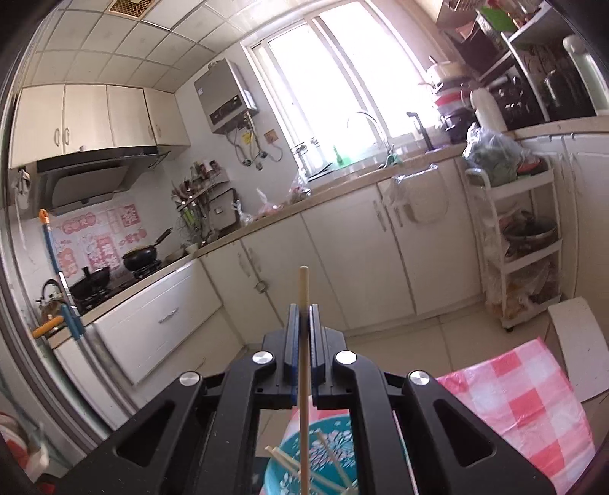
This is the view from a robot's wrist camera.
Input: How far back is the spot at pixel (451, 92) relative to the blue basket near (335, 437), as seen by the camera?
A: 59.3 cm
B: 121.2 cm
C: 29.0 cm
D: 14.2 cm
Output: A
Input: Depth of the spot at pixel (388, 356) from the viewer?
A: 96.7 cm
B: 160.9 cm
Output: A
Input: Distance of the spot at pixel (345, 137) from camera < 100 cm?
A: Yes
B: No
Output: B
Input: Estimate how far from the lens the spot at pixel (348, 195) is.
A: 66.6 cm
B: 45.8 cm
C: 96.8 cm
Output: C
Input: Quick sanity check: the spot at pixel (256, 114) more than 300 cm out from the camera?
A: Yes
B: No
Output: B
